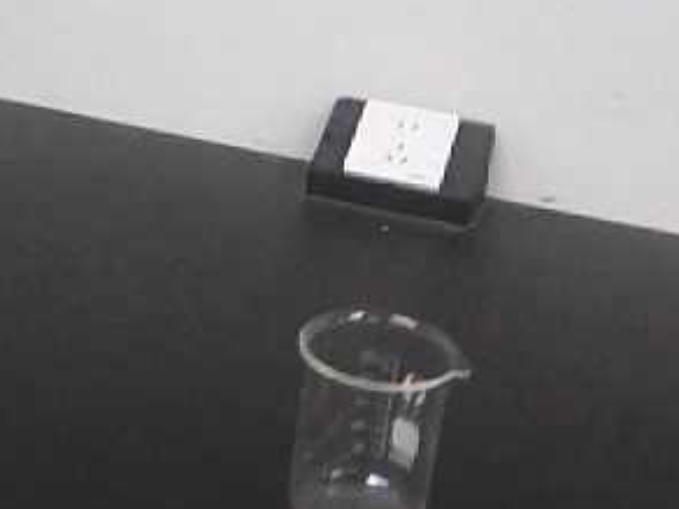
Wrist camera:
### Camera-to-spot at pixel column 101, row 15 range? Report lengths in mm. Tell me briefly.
Its depth is about 1061 mm.

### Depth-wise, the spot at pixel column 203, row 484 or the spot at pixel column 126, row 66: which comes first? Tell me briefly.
Should be the spot at pixel column 203, row 484.

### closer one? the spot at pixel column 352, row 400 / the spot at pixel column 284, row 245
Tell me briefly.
The spot at pixel column 352, row 400 is closer.

